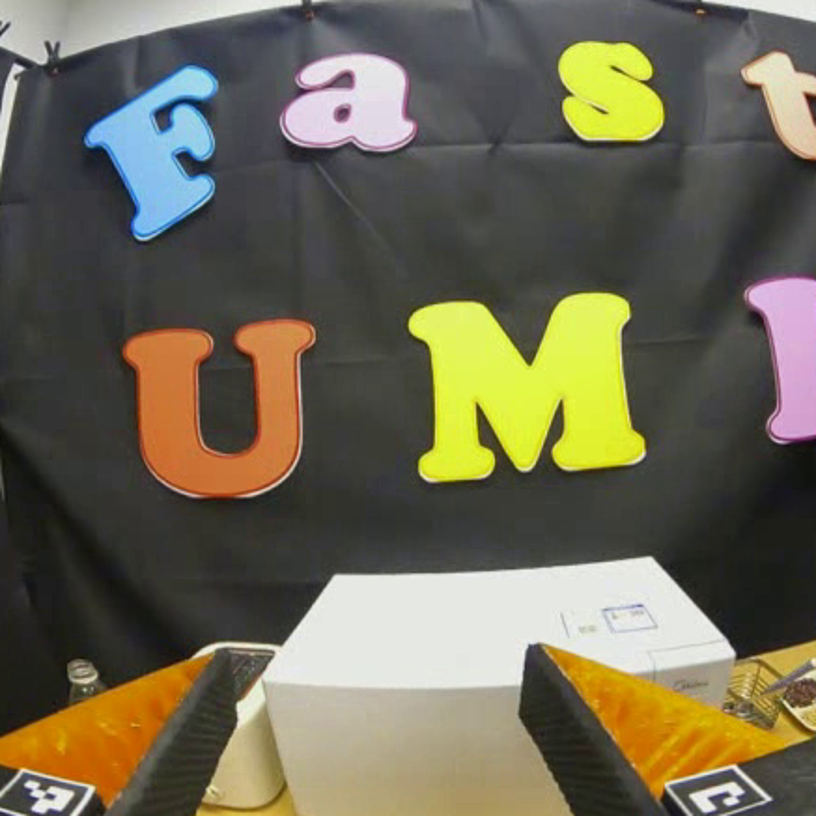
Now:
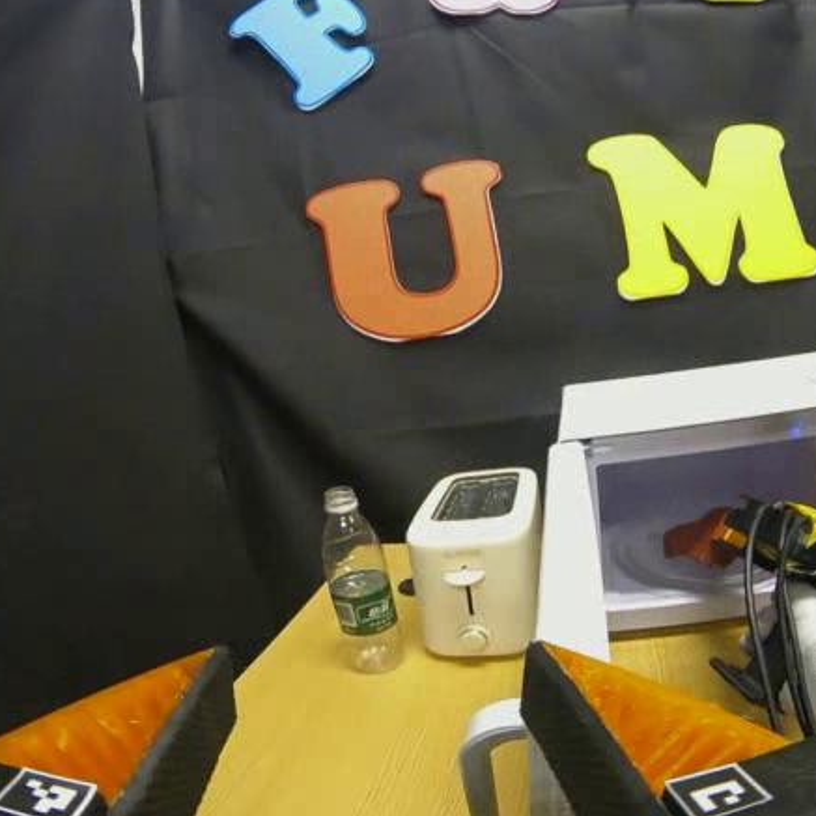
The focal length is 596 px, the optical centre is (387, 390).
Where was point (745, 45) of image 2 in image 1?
[613, 196]
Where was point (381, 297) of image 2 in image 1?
[185, 452]
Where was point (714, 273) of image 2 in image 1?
[523, 459]
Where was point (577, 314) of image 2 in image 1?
[377, 488]
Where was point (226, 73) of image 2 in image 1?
[75, 185]
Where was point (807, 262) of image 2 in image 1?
[630, 449]
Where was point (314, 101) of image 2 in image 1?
[149, 232]
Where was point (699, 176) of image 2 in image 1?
[525, 352]
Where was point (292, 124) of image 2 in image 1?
[124, 253]
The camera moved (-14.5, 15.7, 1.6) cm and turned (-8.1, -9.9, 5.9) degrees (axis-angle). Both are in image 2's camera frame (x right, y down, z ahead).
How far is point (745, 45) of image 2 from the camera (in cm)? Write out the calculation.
Match in image 1: (613, 196)
Lens distortion: too large to triangulate
Depth ≈ 70.4 cm
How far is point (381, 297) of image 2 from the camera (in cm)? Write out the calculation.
Match in image 1: (185, 452)
Lens distortion: too large to triangulate
Depth ≈ 88.5 cm
